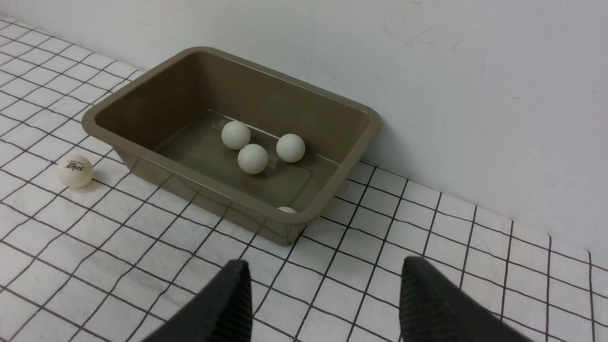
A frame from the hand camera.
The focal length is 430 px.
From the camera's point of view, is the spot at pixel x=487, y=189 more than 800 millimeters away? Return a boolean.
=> False
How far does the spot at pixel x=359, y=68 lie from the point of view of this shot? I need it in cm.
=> Somewhere near 52.9 centimeters.
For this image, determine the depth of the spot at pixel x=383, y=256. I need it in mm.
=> About 504 millimeters from the camera.
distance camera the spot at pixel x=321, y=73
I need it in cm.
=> About 56.0 centimeters.
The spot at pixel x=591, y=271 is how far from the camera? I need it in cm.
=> Maybe 52.1 centimeters.
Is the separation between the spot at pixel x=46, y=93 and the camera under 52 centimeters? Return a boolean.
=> False
